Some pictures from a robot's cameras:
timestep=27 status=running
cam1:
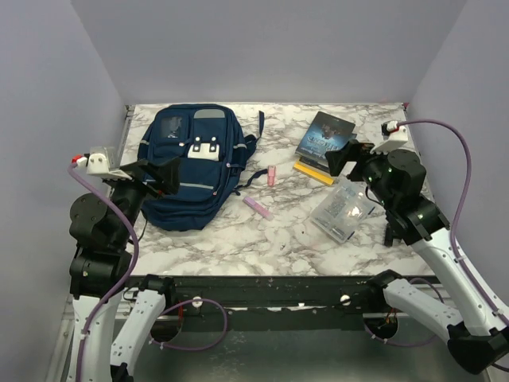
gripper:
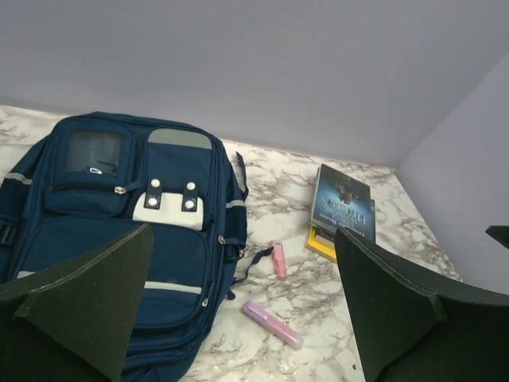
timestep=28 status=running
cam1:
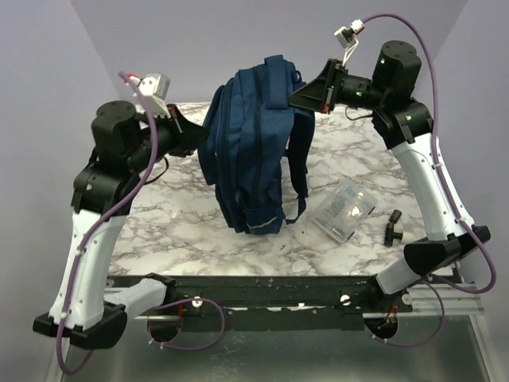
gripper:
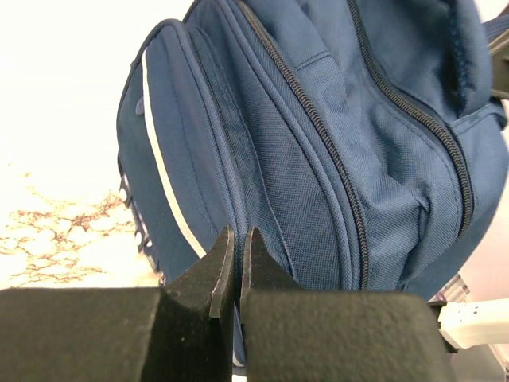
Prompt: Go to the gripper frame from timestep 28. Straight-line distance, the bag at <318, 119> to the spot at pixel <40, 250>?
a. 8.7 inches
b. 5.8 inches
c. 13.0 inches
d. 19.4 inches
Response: d. 19.4 inches

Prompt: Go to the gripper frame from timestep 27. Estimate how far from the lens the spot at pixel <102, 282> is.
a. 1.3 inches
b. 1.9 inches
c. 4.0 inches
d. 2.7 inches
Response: c. 4.0 inches

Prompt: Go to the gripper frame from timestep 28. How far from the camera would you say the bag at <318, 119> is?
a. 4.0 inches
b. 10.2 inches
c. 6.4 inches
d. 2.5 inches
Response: c. 6.4 inches

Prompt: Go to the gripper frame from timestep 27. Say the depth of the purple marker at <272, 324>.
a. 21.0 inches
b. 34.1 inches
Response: a. 21.0 inches

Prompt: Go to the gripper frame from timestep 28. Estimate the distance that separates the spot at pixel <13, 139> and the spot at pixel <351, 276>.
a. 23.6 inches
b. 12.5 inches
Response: a. 23.6 inches

